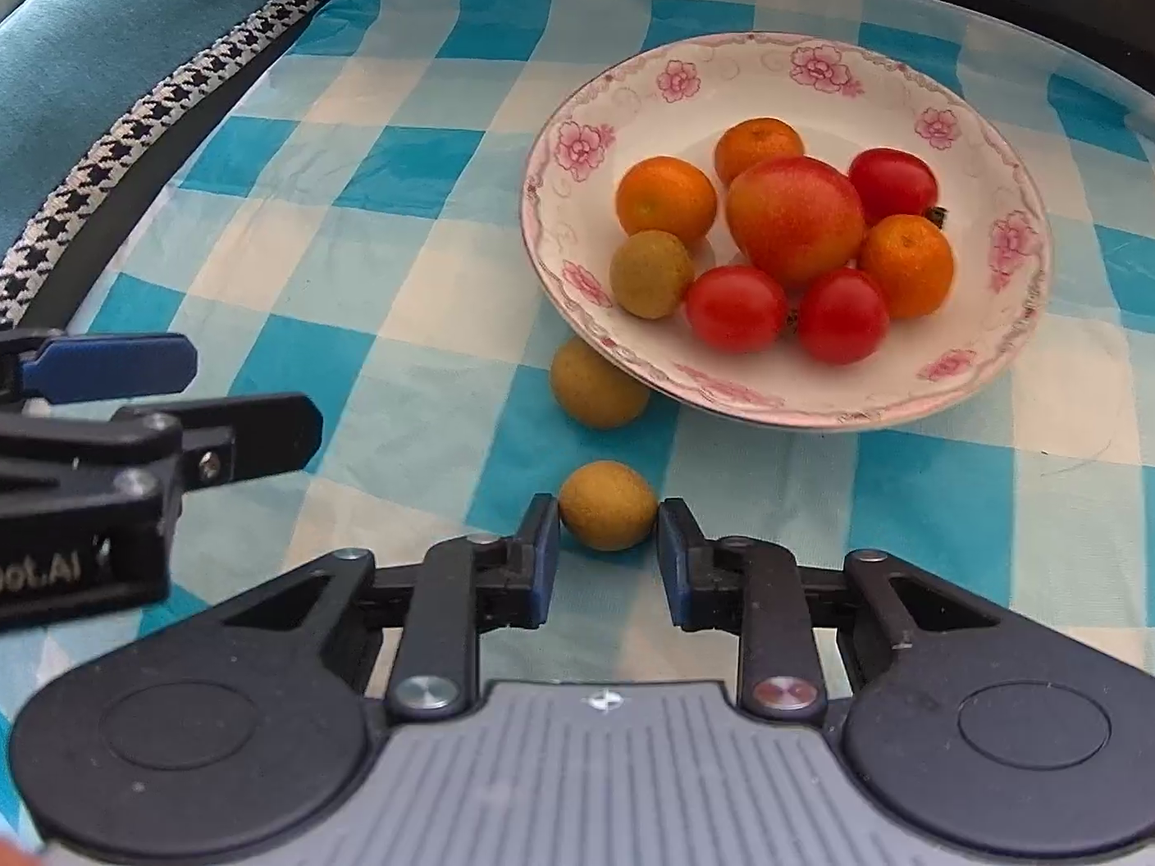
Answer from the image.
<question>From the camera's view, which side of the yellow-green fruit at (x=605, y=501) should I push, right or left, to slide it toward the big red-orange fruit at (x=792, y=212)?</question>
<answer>left</answer>
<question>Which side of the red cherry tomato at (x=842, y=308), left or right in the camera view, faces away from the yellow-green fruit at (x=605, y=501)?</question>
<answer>right</answer>
